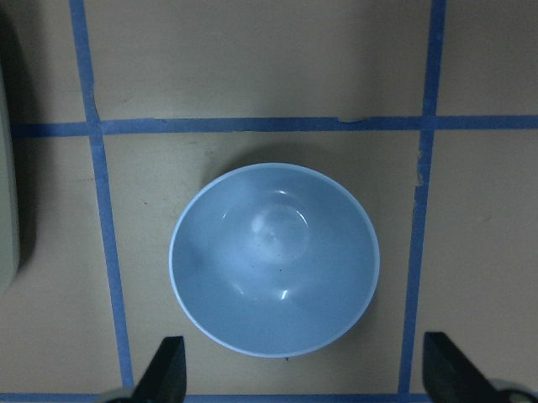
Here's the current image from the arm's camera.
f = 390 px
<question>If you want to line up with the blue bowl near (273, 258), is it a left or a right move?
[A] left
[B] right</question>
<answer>[A]</answer>
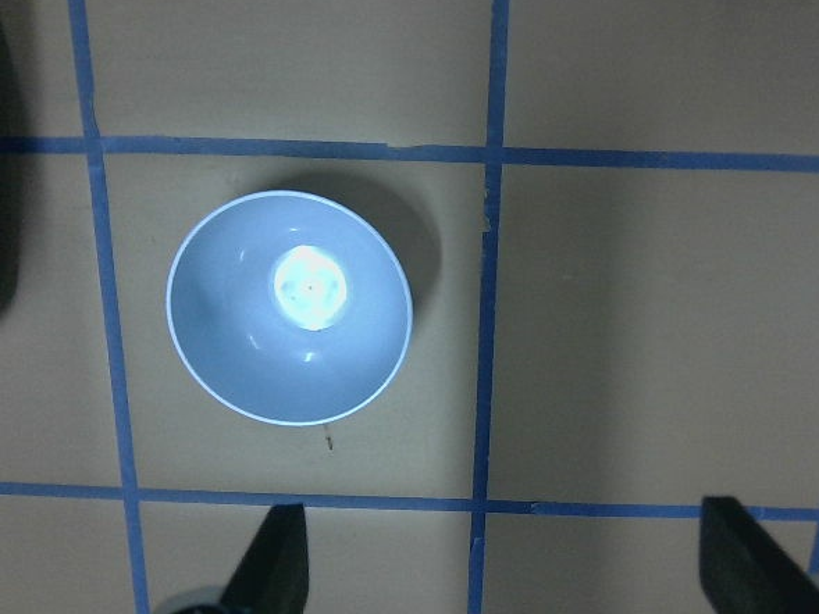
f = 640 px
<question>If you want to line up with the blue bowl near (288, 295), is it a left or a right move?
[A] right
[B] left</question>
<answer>[B]</answer>
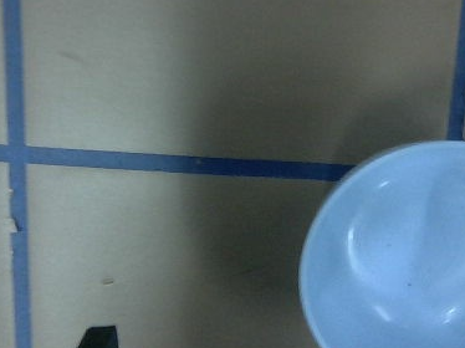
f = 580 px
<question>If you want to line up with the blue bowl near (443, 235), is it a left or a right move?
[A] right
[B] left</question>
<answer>[A]</answer>
